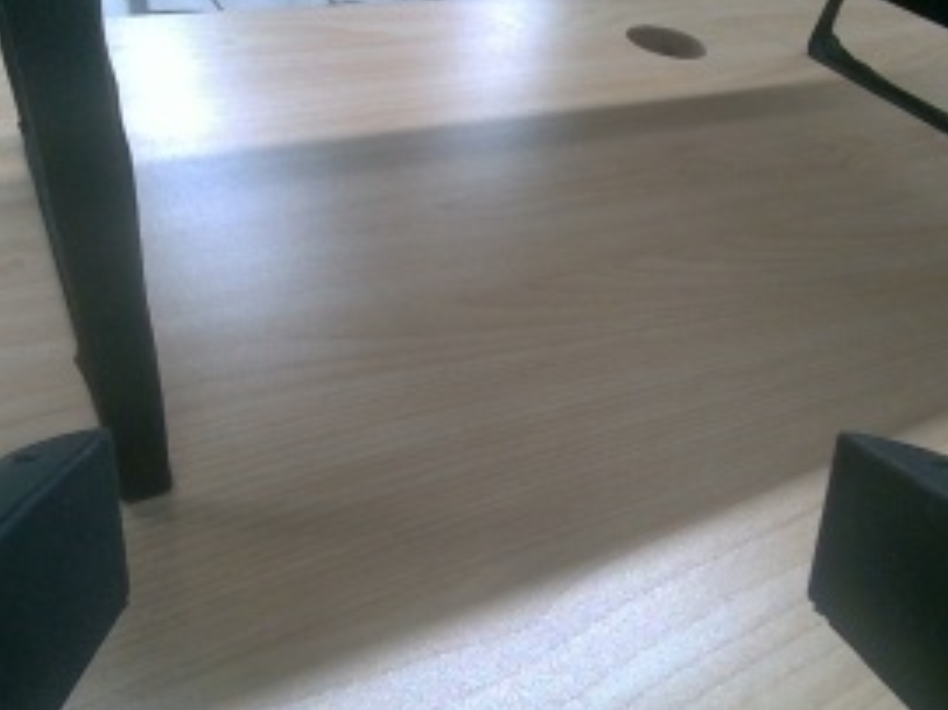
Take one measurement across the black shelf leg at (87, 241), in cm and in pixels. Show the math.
Real span ≈ 1.2 cm
Opposite edges: (54, 249), (136, 230)
Apparent span = √((136 − 54)² + (249 − 230)²) = 84 px
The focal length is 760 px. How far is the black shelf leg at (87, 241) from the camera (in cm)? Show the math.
Depth = focal length × real span ÷ apparent span = 760 × 1.2 ÷ 84 = 10.9 cm
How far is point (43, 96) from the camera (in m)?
0.094
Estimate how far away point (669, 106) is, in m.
0.346
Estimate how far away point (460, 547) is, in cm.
16.9
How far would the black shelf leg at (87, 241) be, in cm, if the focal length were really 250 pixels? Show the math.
Depth = focal length × real span ÷ apparent span = 250 × 1.2 ÷ 84 = 3.6 cm
